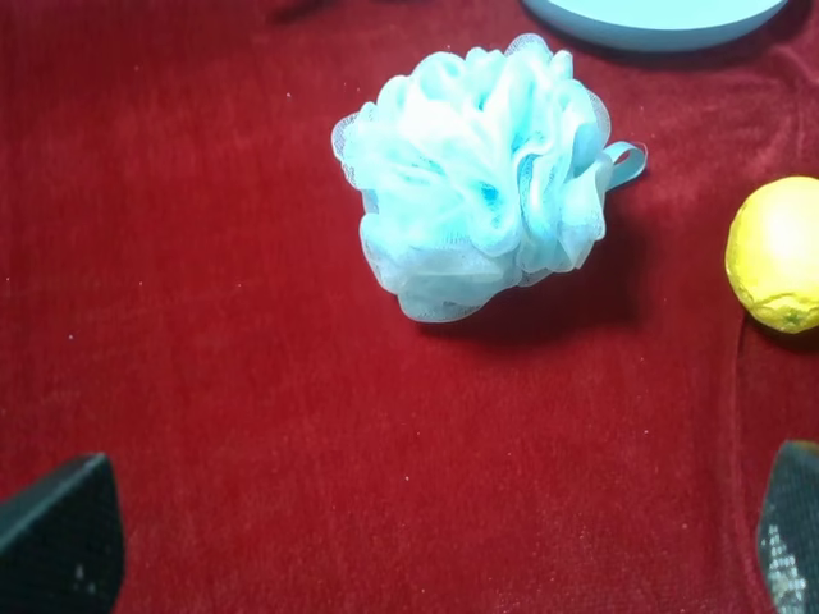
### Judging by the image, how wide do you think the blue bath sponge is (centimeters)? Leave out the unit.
12.6

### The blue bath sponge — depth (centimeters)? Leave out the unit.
33.5

